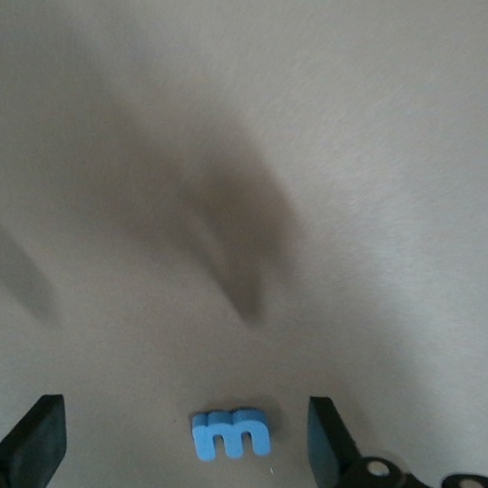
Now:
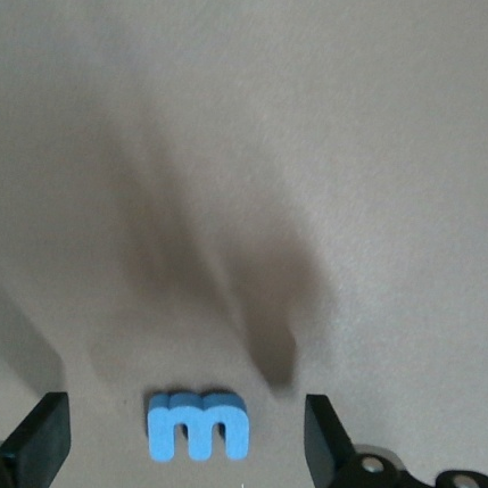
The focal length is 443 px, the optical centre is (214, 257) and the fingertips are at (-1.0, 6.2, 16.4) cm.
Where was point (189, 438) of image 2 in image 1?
[225, 444]
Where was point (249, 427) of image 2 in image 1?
[269, 432]
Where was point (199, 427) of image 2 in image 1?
[231, 436]
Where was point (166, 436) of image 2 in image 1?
[208, 444]
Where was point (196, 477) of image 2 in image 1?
[235, 467]
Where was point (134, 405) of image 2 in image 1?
[182, 423]
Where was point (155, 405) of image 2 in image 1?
[196, 423]
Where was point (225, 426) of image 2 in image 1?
[251, 433]
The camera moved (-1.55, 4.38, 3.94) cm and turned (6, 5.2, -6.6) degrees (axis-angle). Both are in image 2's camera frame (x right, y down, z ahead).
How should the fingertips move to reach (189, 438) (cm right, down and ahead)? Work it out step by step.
Same point in image 1: (225, 444)
Lens distortion: small
With the camera's turn undone = (225, 444) rotated by (-6, -5.2, 6.6) degrees = (159, 500)
Shift in y = 500 - 438 = 62 px
Pixels from centre = 500 - 257 = 243 px
Depth = (focal length · move down - pixels from centre · move ahead) / shift = (443 · 4.38 - 243 · 3.94) / 62 = (1940.34 - 957.42) / 62 = 982.92 / 62 = 15.9 cm
Right of the camera = (x - centre x) · depth / focal length = (189 - 214) · 15.9 / 443 = -0.9 cm
Down from the camera = (y - centre y) · depth / focal length = (438 - 257) · 15.9 / 443 = 6.5 cm
From the fingertips = (right, down, depth) - fingertips = (-0.9, 6.5, 15.9) - (-1.0, 6.2, 16.4) = (0.1, 0.3, -0.5) cm
Between the fingers? yes
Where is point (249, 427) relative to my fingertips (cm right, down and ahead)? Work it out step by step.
Same point in image 1: (269, 432)
Lens distortion: small
With the camera's turn undone = (269, 432) rotated by (-6, -5.2, 6.6) degrees = (206, 490)
Shift in y = 490 - 427 = 63 px
Pixels from centre = 490 - 257 = 233 px
Depth = (focal length · move down - pixels from centre · move ahead) / shift = (443 · 4.38 - 233 · 3.94) / 63 = (1940.34 - 918.02) / 63 = 1022.32 / 63 = 16.2 cm
Right of the camera = (x - centre x) · depth / focal length = (249 - 214) · 16.2 / 443 = 1.3 cm
Down from the camera = (y - centre y) · depth / focal length = (427 - 257) · 16.2 / 443 = 6.2 cm
From the fingertips = (right, down, depth) - fingertips = (1.3, 6.2, 16.2) - (-1.0, 6.2, 16.4) = (2.3, 0.0, -0.2) cm
Between the fingers? maybe
